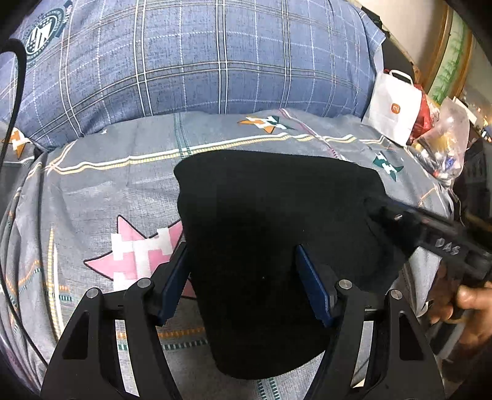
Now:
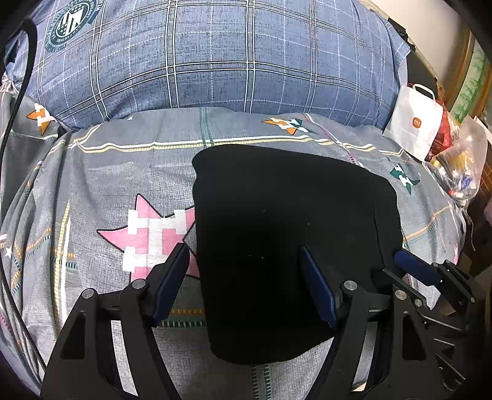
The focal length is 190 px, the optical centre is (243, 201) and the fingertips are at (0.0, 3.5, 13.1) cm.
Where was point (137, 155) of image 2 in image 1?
[114, 172]
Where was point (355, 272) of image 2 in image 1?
[349, 271]
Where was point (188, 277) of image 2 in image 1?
[182, 298]
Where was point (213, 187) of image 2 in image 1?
[200, 196]
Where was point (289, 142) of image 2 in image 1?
[268, 141]
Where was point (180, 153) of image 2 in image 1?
[156, 166]
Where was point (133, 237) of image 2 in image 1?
[120, 262]
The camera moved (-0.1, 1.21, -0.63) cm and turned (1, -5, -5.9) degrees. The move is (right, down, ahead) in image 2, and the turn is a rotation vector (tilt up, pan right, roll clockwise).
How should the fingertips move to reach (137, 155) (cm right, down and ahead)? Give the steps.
In image 1: (114, 172)
Lens distortion: significant, but it mostly cancels in the depth
Corrected for the turn = (114, 172) rotated by (-1, 5, 5.9) degrees = (140, 165)
Disparity in y = 165 - 155 = 10 px
Pixels from centre = 165 - 201 = -36 px
Depth = (focal length * move down - pixels from centre * move ahead) / disparity = (190 * 1.21 - (-36) * (-0.63)) / 10 = (229.9 - 22.68) / 10 = 207.22 / 10 = 20.7 cm
Right of the camera: about -13.3 cm
Down from the camera: about -5.9 cm
Offset = (right, down, depth) - fingertips = (-13.3, -5.9, 20.7) - (0.0, 3.5, 13.1) = (-13.3, -9.4, 7.6) cm
Is that point where the fingertips would close? no
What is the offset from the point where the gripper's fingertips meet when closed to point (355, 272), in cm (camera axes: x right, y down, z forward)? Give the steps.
In image 1: (349, 271)
Lens distortion: too large to triangulate
Depth by eye: about 11.9 cm
Right of the camera: about 8.4 cm
Down from the camera: about 5.3 cm
Offset = (right, down, depth) - fingertips = (8.4, 5.3, 11.9) - (0.0, 3.5, 13.1) = (8.4, 1.8, -1.2) cm
Is that point where the fingertips would close? no
